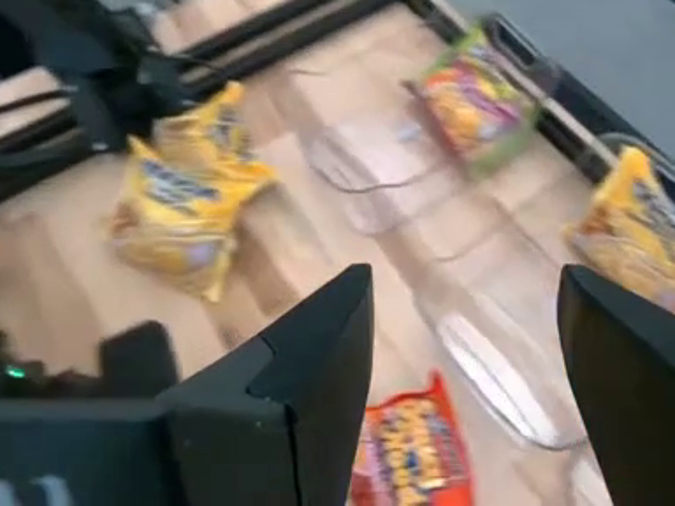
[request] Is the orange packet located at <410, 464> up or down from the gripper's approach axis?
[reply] To aim directly at the orange packet located at <410, 464>, the end effector must shift, in its own frame, down.
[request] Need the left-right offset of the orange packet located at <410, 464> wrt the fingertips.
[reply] The TCP must translate sideways to align with the orange packet located at <410, 464>, by 0.6 in to the left.
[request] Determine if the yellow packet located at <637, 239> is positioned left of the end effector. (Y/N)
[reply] N
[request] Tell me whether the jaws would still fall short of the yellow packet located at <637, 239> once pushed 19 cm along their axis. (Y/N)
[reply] Y
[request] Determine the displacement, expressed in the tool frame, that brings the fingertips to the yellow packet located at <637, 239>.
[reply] Using the gripper's own axes, the move from the fingertips to the yellow packet located at <637, 239> is 7.3 in to the right, 6.3 in down and 14.1 in forward.
